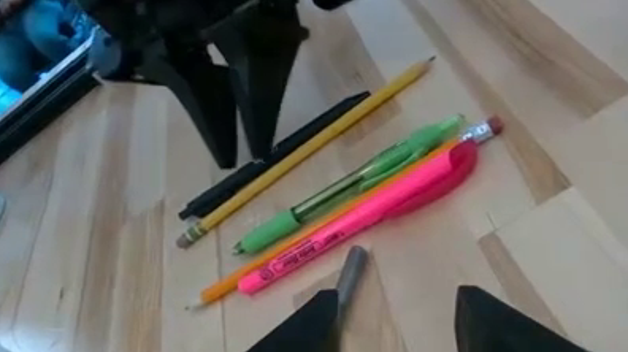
### From fingertips to the yellow pencil at column 202, row 225, what's the distance? I need it in centimeters. Answer in a sentence.
The gap from the gripper tips to the yellow pencil at column 202, row 225 is around 23.1cm.

### Fingertips to the pink highlighter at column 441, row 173: how far? I need it in centimeters. Answer in a sentence.
Distance from the claw tips to the pink highlighter is estimated at 13.0cm.

